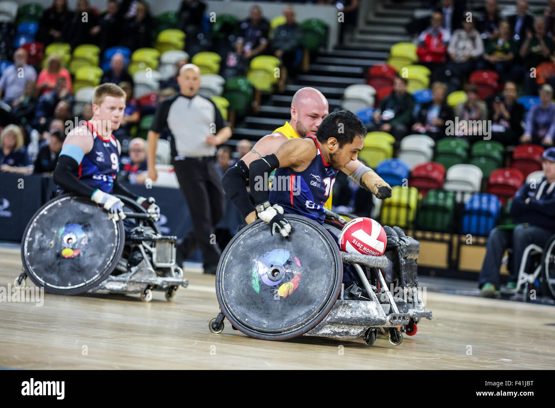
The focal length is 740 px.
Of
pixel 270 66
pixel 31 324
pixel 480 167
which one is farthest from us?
pixel 270 66

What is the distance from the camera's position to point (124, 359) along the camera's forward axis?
3125mm

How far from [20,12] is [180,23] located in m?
4.46

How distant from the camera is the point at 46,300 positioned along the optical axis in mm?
5309

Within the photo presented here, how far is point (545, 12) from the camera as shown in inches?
543

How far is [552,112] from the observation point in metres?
11.7

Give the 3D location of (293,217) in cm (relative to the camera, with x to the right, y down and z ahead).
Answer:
(9, 7, 410)

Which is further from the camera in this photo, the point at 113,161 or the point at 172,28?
the point at 172,28

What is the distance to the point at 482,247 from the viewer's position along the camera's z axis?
1079 centimetres

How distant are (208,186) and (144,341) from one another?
450cm

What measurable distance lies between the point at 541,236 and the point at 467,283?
85.0 inches

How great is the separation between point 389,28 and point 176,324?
516 inches

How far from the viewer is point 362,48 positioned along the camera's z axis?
1600 centimetres

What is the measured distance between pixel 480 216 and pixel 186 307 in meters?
6.45

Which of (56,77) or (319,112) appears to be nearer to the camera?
(319,112)

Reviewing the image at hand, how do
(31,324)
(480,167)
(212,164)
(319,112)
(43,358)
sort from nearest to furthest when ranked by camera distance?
1. (43,358)
2. (31,324)
3. (319,112)
4. (212,164)
5. (480,167)

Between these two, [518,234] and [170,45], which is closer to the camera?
[518,234]

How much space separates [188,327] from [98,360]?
1403 millimetres

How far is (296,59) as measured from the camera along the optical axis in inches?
594

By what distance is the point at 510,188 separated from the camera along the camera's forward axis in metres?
11.3

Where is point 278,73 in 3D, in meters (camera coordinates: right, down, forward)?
(0.03, -2.49, 14.12)

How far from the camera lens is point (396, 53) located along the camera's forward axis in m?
14.5
